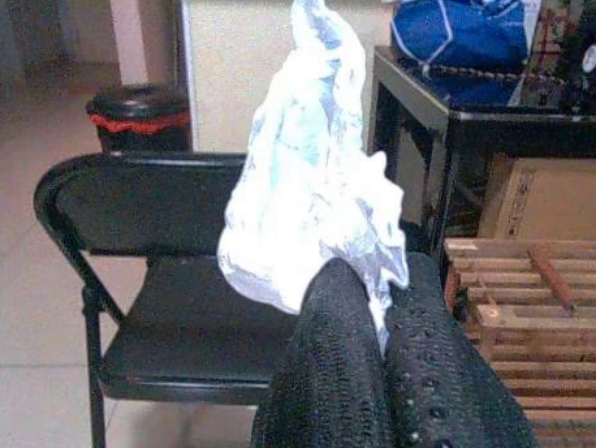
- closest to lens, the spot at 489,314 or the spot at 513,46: The spot at 489,314.
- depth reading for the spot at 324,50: 13.1 cm.
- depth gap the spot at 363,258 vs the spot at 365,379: 2.4 cm.
